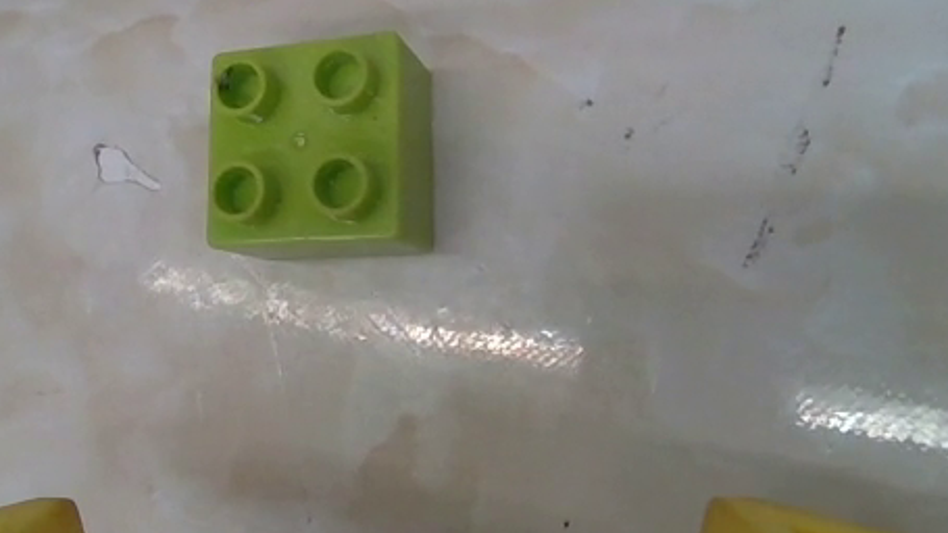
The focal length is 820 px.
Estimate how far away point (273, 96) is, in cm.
12.4
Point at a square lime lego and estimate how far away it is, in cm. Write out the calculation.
Location: (321, 146)
Edge pixels: (209, 149), (431, 143)
Apparent size = sqrt((431 - 209)^2 + (149 - 143)^2) = 222 px
Physical size: about 3.5 cm
Depth = focal length * physical size / apparent size = 820 * 3.5 / 222 = 12.9 cm
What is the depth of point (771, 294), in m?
0.119
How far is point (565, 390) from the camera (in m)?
0.127
